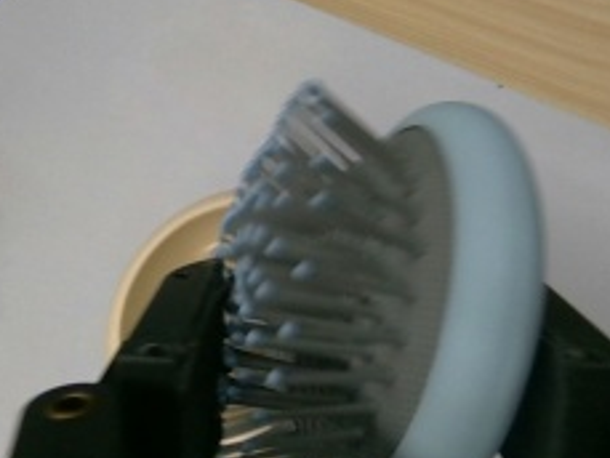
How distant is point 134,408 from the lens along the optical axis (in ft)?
0.23

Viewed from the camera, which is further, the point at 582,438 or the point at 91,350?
the point at 91,350

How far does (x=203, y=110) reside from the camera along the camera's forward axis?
36.4 cm

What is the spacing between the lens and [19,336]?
0.33 m

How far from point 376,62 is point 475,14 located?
7.6 cm

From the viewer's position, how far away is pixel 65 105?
404 mm

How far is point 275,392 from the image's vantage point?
86 millimetres

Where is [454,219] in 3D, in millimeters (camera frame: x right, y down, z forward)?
(21, -1, 81)

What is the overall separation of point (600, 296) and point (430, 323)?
0.667 ft

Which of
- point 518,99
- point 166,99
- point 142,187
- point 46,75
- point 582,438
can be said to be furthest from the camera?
point 46,75

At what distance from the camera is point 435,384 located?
0.246 feet

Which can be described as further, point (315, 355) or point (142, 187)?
point (142, 187)

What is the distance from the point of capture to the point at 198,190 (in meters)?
0.34

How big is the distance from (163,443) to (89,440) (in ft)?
0.04

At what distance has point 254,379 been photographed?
0.287 ft

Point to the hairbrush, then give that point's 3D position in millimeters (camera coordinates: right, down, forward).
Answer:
(419,320), at (16, 13, 80)

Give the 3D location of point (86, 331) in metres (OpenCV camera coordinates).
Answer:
(-0.122, 0.057, 0.315)

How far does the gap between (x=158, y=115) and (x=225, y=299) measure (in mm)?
303
